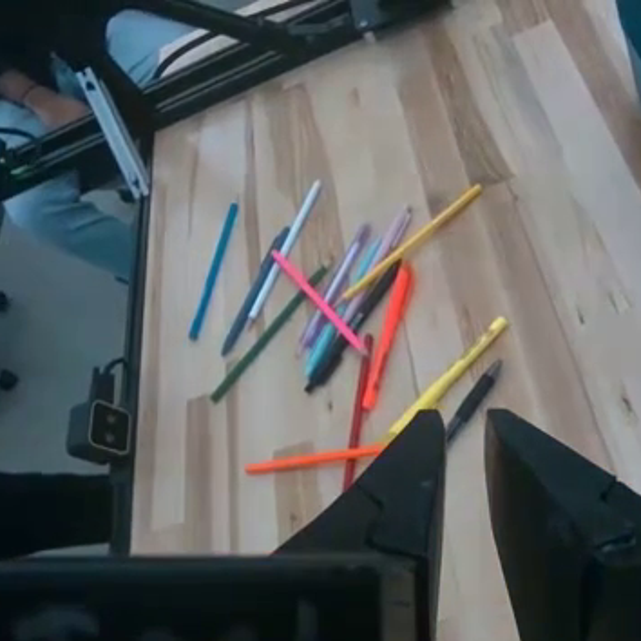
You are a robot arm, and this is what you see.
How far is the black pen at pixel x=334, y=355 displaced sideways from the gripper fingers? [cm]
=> 7.3cm left or so.
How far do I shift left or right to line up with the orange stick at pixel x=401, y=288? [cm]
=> Should be 1.5cm left.
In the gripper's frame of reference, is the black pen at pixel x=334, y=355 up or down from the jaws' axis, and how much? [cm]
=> The gripper should go 14.4cm down.
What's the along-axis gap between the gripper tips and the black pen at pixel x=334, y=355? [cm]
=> About 37.2cm, forward only.
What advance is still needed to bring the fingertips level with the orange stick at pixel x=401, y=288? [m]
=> 0.398m forward.
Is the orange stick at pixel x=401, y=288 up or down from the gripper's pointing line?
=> Go down.
